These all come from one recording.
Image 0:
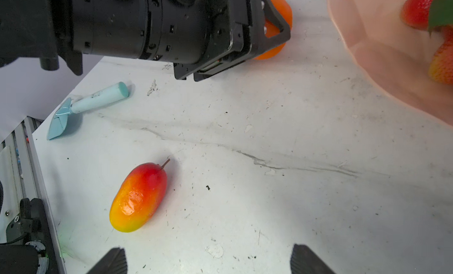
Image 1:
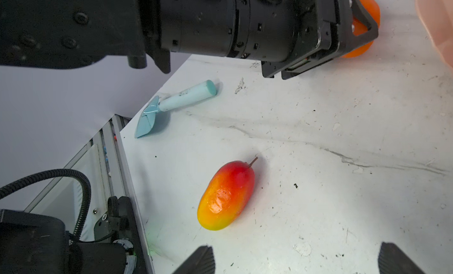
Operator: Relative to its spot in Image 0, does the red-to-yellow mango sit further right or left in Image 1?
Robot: right
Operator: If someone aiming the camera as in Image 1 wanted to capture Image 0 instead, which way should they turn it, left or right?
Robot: right
